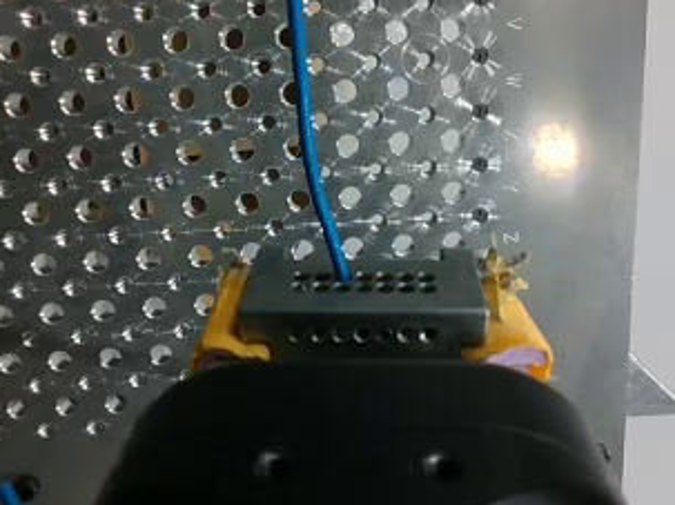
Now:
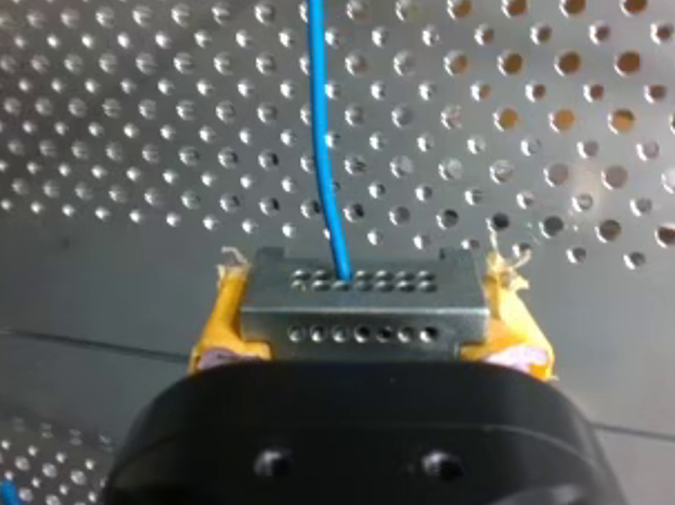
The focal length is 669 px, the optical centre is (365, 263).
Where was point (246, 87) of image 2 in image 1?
out of view
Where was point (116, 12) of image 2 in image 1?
out of view
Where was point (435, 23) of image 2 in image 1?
out of view
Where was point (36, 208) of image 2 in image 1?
out of view
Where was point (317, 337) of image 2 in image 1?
moved
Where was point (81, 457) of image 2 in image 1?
out of view
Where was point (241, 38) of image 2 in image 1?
out of view
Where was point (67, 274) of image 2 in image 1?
out of view
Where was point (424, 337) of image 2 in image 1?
moved
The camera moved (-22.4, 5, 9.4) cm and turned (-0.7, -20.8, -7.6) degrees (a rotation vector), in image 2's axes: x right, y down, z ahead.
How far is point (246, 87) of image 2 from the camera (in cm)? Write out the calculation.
In image 1: out of view, so can't triangulate
Depth by eye ≈ 31.0 cm
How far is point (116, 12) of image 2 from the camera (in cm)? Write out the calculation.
In image 1: out of view, so can't triangulate
Depth by eye ≈ 31.8 cm
